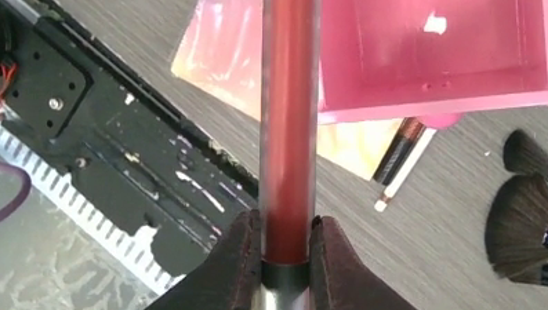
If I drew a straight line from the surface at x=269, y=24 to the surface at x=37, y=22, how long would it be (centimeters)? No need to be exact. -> 42 cm
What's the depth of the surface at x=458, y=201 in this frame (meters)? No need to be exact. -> 0.42 m
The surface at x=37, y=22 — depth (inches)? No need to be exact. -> 19 in
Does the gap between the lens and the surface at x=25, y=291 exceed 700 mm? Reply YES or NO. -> NO
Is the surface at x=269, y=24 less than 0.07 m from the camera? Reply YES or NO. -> NO
